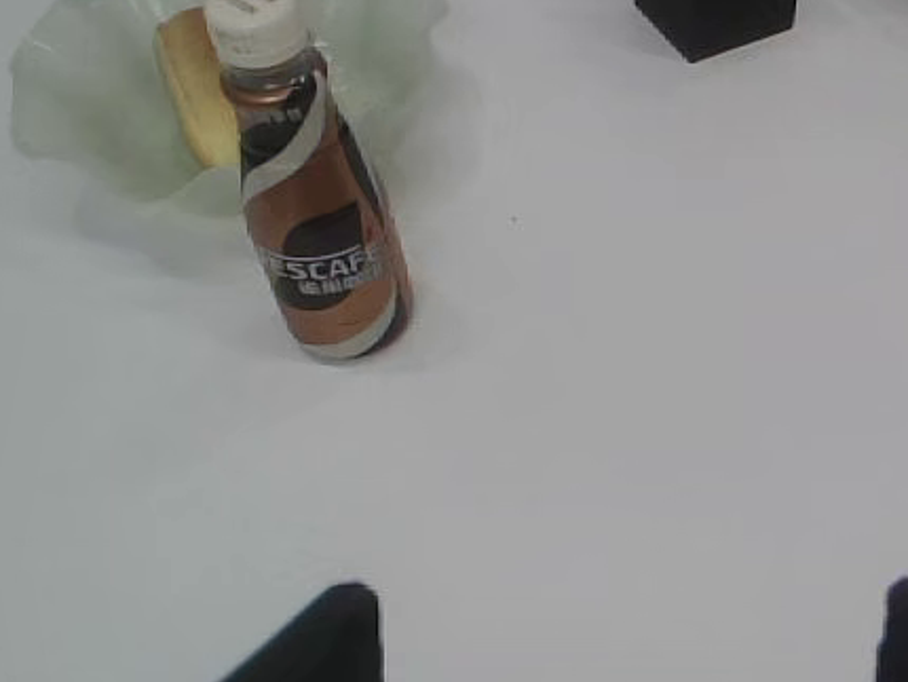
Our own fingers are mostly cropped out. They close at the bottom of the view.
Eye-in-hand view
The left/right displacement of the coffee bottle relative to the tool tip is 0.115 m left.
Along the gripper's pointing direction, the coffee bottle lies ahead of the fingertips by 0.289 m.
